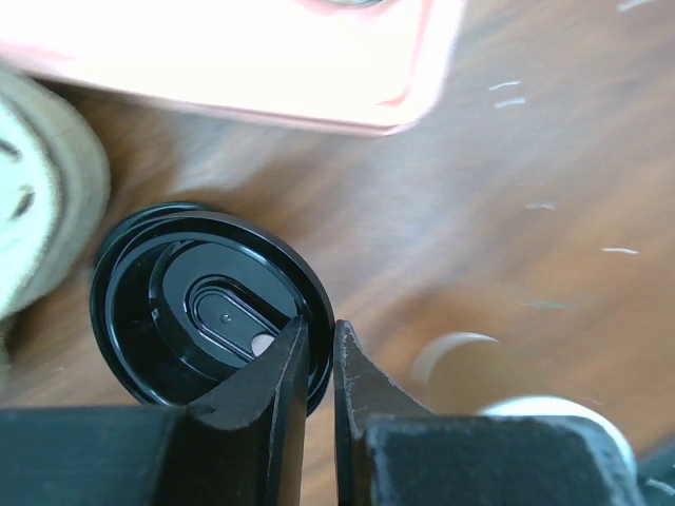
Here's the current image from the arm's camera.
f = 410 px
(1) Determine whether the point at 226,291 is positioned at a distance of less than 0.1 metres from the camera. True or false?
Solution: false
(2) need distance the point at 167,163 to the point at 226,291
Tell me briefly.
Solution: ~0.112 metres
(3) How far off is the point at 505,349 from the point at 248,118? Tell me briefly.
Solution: Roughly 0.209 metres in a straight line.
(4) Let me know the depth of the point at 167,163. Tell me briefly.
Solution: Roughly 0.222 metres from the viewpoint.
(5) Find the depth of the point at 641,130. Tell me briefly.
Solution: 0.237 metres or so.
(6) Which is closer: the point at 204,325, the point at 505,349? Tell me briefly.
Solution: The point at 204,325 is nearer.
